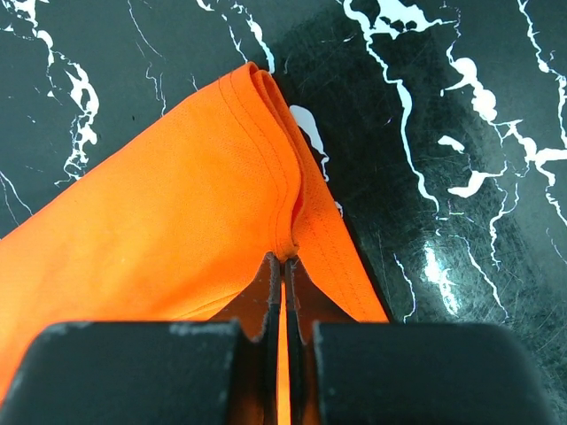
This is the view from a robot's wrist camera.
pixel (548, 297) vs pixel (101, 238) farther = Pixel (101, 238)
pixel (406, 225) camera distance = 17 centimeters
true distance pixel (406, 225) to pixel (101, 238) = 17 centimeters
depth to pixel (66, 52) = 18 centimeters
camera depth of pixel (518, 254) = 16 centimeters
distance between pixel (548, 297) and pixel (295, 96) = 15 centimeters
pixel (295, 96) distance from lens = 16 centimeters
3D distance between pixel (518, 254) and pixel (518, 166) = 4 centimeters
